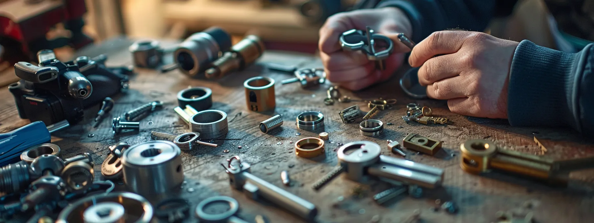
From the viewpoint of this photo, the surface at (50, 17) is 1001 mm away.
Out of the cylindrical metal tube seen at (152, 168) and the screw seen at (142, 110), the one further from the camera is the screw.
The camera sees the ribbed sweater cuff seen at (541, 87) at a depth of 647 mm.
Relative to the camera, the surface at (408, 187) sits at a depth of 574 mm.
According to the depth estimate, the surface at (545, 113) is 656 mm from the camera.
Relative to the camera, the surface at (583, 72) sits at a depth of 617 mm.
